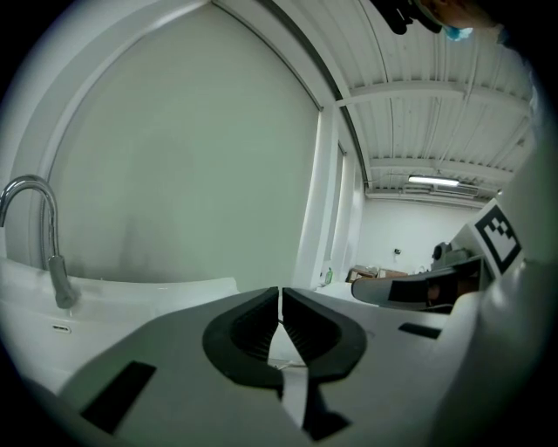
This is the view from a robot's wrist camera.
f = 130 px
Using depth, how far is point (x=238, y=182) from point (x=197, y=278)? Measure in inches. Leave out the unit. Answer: 21.0
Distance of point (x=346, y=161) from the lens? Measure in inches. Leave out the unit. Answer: 81.0
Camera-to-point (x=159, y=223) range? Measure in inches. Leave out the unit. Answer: 16.3
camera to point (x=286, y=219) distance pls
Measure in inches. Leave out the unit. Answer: 40.4
